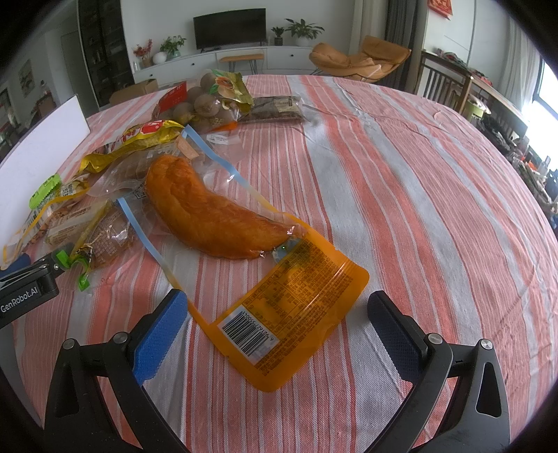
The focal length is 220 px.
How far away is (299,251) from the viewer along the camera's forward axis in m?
0.131

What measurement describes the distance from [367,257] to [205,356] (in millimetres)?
112

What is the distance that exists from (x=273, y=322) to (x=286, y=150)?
0.511ft

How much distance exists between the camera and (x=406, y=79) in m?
1.602

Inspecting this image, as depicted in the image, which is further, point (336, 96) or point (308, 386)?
point (336, 96)

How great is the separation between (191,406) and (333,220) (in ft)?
0.478

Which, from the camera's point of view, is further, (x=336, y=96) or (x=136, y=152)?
(x=336, y=96)

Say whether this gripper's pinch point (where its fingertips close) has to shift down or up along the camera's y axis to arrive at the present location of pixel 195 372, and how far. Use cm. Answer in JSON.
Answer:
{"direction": "down", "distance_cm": 3.6}

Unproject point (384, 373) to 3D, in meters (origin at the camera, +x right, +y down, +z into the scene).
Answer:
(0.058, 0.076, 0.086)

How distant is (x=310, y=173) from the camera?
17.7 cm

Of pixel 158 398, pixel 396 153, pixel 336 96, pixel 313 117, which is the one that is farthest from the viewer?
pixel 336 96

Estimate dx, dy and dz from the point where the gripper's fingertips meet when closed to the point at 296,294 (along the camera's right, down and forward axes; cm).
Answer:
(1.0, -0.2, -1.3)

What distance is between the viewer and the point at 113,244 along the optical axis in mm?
116

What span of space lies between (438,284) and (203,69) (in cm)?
297.4

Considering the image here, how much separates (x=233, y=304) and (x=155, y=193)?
0.089 meters

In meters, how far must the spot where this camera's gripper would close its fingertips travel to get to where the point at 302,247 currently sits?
0.031

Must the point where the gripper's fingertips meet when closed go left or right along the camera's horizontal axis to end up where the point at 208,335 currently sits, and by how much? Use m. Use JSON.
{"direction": "left", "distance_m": 0.037}

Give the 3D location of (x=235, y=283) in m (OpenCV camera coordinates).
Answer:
(-0.024, 0.030, 0.120)

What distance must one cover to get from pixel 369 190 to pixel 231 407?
0.587 feet

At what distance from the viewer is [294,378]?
0.290ft

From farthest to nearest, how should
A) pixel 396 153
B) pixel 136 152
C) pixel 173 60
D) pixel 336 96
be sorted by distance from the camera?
pixel 173 60 → pixel 336 96 → pixel 396 153 → pixel 136 152

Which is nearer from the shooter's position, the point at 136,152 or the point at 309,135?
the point at 136,152

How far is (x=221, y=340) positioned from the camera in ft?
0.328

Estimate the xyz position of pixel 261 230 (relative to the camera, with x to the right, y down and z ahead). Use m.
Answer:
(-0.009, 0.000, 0.127)

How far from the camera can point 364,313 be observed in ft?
0.354

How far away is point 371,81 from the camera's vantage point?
4.398 feet

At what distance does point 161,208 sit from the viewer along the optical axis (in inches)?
4.96
